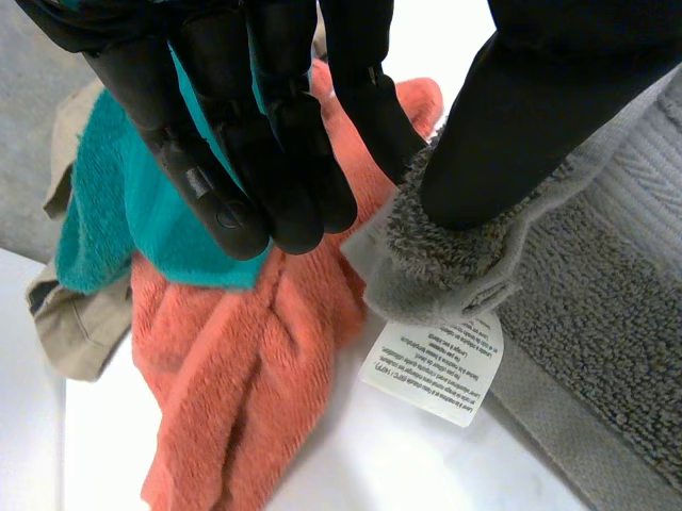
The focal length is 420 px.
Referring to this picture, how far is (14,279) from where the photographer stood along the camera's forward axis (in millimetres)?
503

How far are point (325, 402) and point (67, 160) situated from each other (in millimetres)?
326

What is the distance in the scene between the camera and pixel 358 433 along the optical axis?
7.89 inches

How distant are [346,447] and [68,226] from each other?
29.3 centimetres

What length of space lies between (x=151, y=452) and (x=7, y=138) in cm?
43.2

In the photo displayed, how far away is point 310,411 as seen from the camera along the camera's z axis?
189mm

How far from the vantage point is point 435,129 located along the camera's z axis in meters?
0.257

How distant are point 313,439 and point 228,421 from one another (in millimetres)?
43

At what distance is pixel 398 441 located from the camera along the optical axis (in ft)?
0.631

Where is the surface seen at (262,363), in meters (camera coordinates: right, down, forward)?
(-0.038, 0.050, 0.201)

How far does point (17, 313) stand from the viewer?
1.521 ft

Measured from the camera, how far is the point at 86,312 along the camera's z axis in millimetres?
389

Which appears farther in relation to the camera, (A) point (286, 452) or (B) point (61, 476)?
(B) point (61, 476)

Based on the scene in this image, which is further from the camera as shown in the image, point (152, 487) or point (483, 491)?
point (152, 487)

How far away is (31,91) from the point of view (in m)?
0.479

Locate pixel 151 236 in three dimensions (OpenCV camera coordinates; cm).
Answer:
(-10.2, -1.2, 22.5)

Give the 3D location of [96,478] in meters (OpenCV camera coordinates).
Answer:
(-0.193, 0.173, 0.326)

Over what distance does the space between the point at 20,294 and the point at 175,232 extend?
0.400 meters

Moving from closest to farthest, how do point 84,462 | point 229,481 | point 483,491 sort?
1. point 483,491
2. point 229,481
3. point 84,462

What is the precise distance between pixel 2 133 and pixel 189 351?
470 millimetres

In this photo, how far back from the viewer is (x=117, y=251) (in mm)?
268

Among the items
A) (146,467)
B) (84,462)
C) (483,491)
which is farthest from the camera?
(84,462)

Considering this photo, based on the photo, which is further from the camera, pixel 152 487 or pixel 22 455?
pixel 22 455
